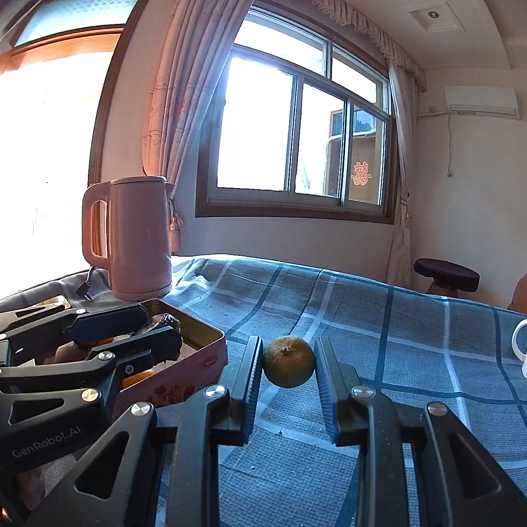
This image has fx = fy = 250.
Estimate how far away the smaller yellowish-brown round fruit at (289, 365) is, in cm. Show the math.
Physical size ≈ 2.5 cm
Edge pixels: (289, 335), (289, 388)
Apparent size = 388 - 335 = 53 px
Distance = focal length · physical size / apparent size = 250 · 2.5 / 53 = 11.8 cm
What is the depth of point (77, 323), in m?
0.110
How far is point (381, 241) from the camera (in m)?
2.206
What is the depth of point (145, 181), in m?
0.371
